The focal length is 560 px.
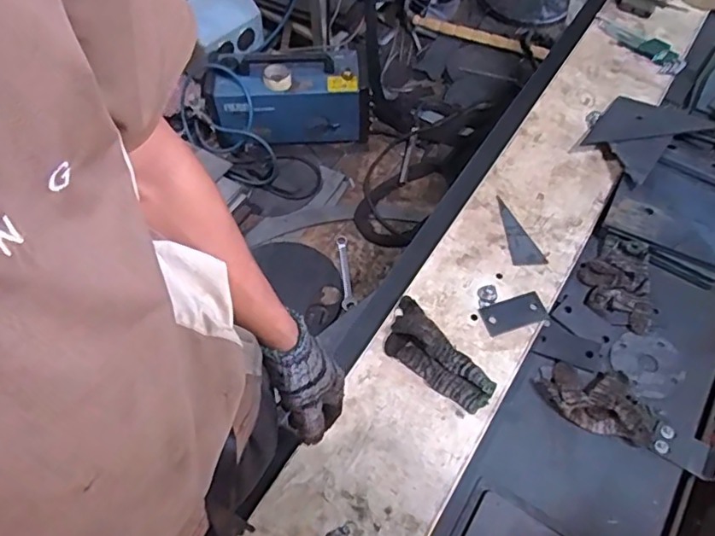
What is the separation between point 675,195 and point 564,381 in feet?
1.385

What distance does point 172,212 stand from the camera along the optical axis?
1.426 feet

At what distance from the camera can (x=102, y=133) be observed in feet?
0.905

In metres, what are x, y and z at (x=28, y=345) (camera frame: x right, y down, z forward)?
(-0.149, 0.035, 0.255)

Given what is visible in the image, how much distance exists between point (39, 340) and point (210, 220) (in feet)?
0.692

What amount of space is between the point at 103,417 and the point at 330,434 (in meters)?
0.513

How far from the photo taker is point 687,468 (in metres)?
0.787

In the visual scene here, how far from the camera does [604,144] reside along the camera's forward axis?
41.67 inches

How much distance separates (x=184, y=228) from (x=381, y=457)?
47.9cm

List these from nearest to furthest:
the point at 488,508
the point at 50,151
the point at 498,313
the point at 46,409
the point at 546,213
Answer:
1. the point at 50,151
2. the point at 46,409
3. the point at 488,508
4. the point at 498,313
5. the point at 546,213

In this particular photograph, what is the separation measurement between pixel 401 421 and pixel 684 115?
829 mm

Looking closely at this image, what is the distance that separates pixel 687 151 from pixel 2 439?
1.169 m

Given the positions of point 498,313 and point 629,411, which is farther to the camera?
point 498,313

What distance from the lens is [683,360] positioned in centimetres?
86.6

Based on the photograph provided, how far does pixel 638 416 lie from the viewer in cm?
80.8

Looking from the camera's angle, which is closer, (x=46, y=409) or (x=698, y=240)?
(x=46, y=409)

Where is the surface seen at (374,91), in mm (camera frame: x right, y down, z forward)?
(72, -739, 2362)

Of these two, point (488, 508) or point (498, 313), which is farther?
point (498, 313)

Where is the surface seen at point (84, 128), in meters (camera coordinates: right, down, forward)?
(-0.125, -0.064, 0.258)

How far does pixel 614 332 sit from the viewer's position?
0.893 metres

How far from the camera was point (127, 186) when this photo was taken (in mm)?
316

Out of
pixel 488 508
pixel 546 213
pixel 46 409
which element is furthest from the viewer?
pixel 546 213

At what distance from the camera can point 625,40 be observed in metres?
1.263
